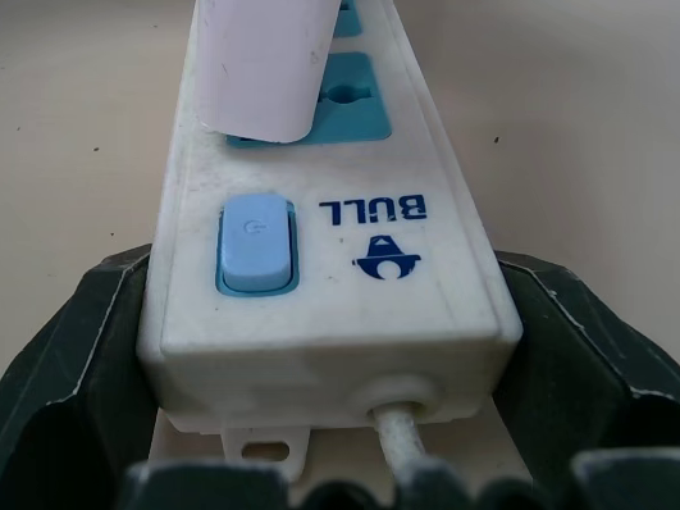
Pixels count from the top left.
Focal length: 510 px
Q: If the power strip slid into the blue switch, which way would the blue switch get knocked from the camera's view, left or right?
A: left
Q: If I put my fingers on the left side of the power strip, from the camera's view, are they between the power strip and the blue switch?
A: yes
